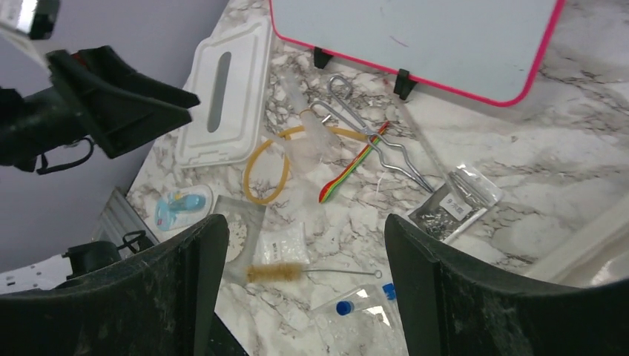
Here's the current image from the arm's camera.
* **fingertips to the packet located at (453,204):** 26.2 centimetres
